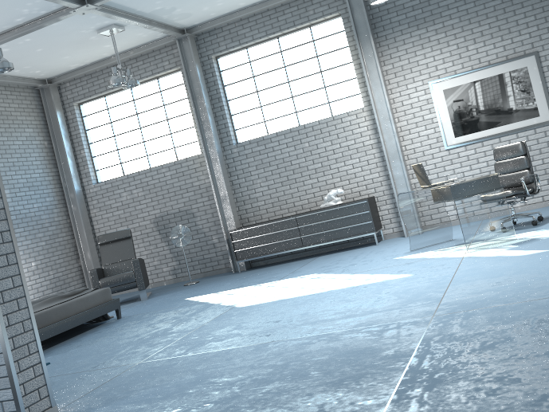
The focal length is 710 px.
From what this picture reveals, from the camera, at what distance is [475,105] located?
1016 cm

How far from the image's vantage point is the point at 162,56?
11.7 meters

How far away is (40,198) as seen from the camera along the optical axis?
1174 cm

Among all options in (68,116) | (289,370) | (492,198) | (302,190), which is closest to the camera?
(289,370)

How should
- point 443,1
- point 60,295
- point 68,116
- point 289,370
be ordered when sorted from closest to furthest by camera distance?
point 289,370 < point 60,295 < point 443,1 < point 68,116

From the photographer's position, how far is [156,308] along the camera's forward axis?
9.08m

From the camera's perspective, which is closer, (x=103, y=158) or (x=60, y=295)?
(x=60, y=295)

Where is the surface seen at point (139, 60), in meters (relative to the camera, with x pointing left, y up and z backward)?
(2.30, 2.48, -11.86)

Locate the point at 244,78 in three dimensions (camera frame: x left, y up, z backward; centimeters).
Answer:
(50, 208, -1148)

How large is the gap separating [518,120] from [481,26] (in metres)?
1.42

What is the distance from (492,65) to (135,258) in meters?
5.99

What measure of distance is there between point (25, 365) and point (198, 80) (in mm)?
7531

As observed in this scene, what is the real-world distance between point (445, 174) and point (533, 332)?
6708 millimetres

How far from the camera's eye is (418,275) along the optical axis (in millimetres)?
6700

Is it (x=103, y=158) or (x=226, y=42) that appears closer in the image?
(x=226, y=42)

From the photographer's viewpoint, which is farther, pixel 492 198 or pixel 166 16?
pixel 166 16

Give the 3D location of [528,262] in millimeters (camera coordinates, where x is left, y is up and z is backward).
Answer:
(-2105, -468, -6008)

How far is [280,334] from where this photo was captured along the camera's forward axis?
5451 mm

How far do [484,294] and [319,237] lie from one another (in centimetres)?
547

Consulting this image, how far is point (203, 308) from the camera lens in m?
8.00

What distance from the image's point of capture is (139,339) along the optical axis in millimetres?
6800

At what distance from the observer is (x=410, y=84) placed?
10.4m

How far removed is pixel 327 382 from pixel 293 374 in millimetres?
376
